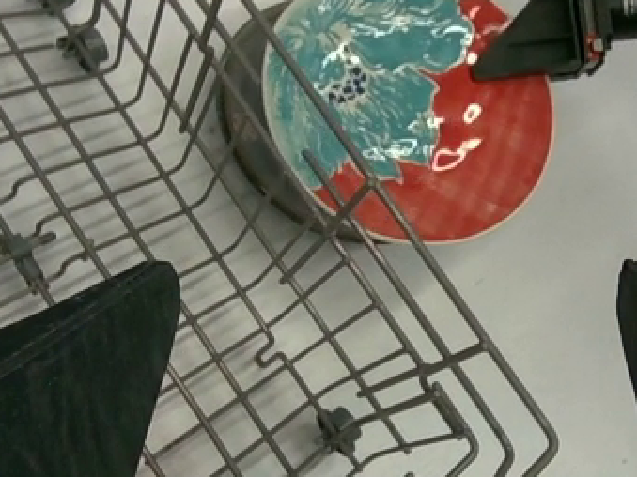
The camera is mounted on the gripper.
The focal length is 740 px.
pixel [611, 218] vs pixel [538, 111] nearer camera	pixel [538, 111]
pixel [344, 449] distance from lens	519 mm
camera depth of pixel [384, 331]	574 mm
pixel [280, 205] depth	549 mm
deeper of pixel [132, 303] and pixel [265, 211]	pixel [265, 211]
